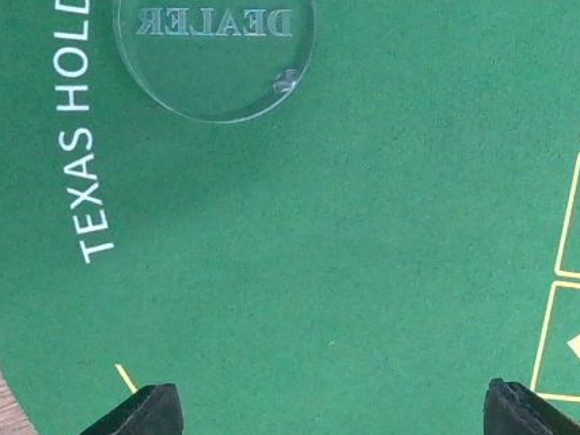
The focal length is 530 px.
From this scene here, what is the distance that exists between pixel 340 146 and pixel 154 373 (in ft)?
0.33

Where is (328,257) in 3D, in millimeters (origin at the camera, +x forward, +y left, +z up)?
(178, -13, -13)

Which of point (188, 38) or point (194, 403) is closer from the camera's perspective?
point (188, 38)

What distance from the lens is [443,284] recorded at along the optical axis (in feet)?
0.59

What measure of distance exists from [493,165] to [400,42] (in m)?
0.05

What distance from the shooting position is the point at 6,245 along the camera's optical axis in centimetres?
17.9

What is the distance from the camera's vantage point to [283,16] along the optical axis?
0.17 metres

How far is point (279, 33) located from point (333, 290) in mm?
85

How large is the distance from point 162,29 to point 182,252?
2.76 inches

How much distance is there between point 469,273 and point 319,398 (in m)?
0.07

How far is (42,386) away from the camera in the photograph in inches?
7.33

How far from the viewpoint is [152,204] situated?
0.18m

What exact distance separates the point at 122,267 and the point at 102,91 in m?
0.06

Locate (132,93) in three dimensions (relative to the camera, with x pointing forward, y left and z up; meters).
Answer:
(0.172, 0.049, 0.039)

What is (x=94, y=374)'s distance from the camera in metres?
0.18

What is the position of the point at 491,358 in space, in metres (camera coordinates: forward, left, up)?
(0.183, -0.071, -0.050)

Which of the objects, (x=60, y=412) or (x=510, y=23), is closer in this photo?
(x=510, y=23)

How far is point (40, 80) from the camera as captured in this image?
6.77 inches

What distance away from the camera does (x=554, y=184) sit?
17.4cm

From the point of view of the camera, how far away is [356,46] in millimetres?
169
